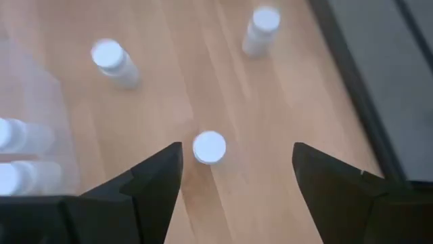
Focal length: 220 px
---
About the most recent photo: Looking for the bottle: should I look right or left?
left

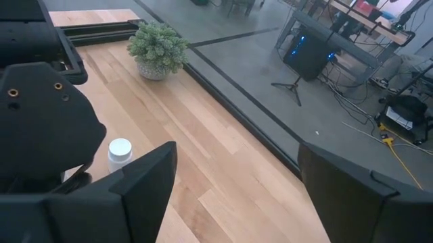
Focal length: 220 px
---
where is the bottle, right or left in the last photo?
left

